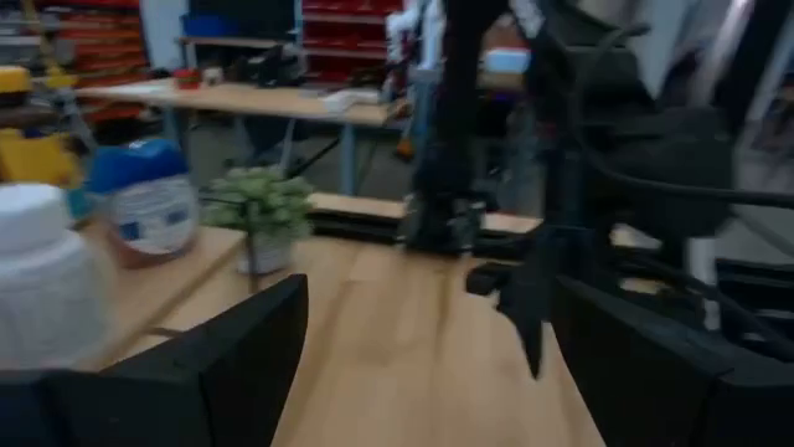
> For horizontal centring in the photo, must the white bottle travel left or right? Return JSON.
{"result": "right"}
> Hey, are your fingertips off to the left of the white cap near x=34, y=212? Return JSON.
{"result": false}
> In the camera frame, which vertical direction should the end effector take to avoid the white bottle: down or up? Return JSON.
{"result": "up"}
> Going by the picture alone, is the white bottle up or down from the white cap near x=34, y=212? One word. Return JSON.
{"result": "down"}
